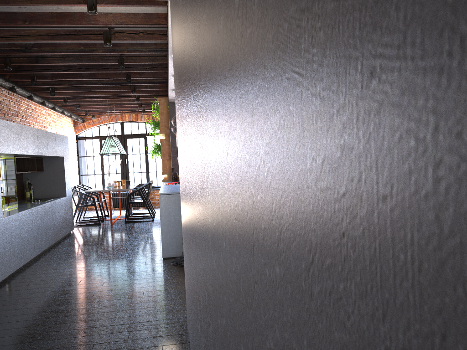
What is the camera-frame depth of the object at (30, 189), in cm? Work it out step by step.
Opposite edges: (28, 178), (32, 201)
True span parallel to the image plane ~ 41.7 cm
Apparent span = sqrt((32 - 28)**2 + (201 - 178)**2) = 23 px
Focal length ~ 400 px
Depth = focal length * true span / apparent span = 400 * 41.7 / 23 = 725.2 cm
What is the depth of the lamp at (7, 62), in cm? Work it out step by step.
Opposite edges: (7, 56), (8, 70)
True span parallel to the image plane ~ 18.1 cm
Apparent span = sqrt((8 - 7)**2 + (70 - 56)**2) = 14 px
Depth = focal length * true span / apparent span = 400 * 18.1 / 14 = 517.1 cm
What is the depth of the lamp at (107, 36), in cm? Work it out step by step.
Opposite edges: (108, 28), (109, 47)
True span parallel to the image plane ~ 20.2 cm
Apparent span = sqrt((109 - 108)**2 + (47 - 28)**2) = 19 px
Depth = focal length * true span / apparent span = 400 * 20.2 / 19 = 425.3 cm
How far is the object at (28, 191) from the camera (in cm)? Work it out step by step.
Opposite edges: (28, 178), (29, 201)
True span parallel to the image plane ~ 38.7 cm
Apparent span = sqrt((29 - 28)**2 + (201 - 178)**2) = 23 px
Depth = focal length * true span / apparent span = 400 * 38.7 / 23 = 673.0 cm
